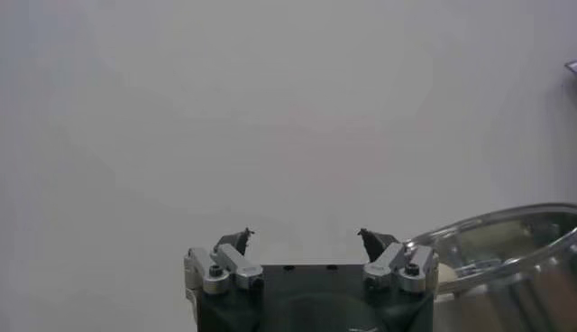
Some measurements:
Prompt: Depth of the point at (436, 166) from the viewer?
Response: 72.8 cm.

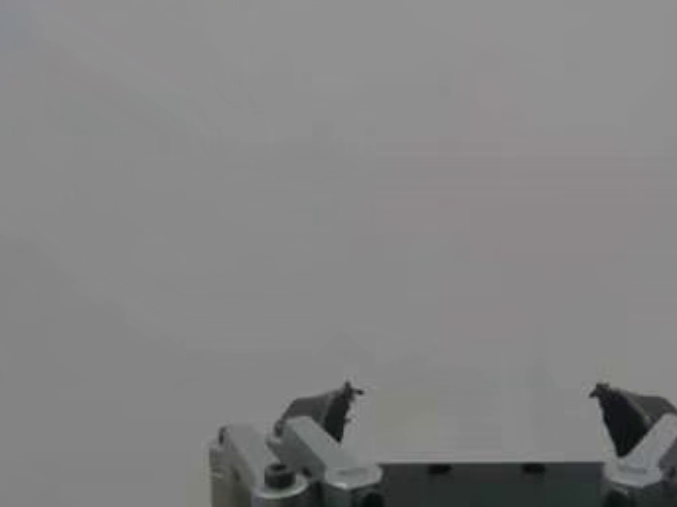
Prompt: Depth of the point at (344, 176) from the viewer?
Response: 73.0 cm.

